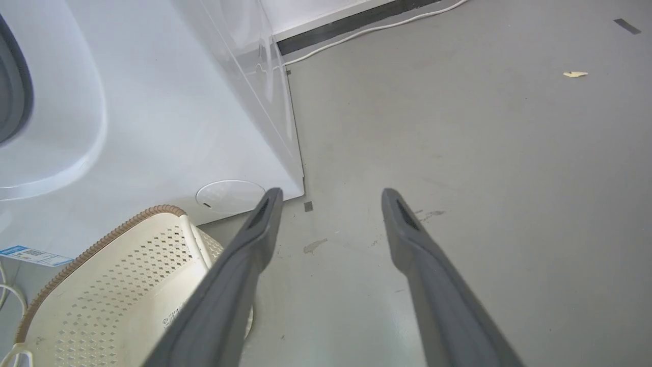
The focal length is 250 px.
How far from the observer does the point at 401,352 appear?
1.111 ft

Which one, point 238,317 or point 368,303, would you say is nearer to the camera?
point 238,317

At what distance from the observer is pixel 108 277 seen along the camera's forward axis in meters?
0.403

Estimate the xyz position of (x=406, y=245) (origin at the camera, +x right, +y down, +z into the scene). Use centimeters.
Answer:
(2.8, 2.2, 8.3)

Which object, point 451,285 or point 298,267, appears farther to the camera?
point 298,267

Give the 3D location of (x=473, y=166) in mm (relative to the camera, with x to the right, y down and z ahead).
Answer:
(276, -25, 452)

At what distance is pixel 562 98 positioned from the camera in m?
0.473

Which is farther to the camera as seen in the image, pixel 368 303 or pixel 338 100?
pixel 338 100

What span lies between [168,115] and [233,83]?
0.265ft

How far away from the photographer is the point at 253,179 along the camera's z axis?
0.395m

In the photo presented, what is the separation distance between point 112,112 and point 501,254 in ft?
1.764

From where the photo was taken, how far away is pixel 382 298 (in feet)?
1.247

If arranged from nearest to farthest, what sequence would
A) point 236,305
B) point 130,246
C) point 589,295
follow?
1. point 236,305
2. point 589,295
3. point 130,246

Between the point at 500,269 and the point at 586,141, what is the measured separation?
29.2cm

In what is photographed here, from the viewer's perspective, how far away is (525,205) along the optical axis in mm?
396

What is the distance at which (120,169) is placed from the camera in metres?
0.324

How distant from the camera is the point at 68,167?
0.322 metres

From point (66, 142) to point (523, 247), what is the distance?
2.106ft

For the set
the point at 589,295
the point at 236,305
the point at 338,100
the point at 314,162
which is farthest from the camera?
the point at 338,100

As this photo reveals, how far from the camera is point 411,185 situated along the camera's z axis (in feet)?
1.523

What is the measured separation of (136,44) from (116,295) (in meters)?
0.440

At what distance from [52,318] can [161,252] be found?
173 millimetres

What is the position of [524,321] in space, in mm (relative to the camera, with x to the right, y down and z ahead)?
(272, 191, 322)
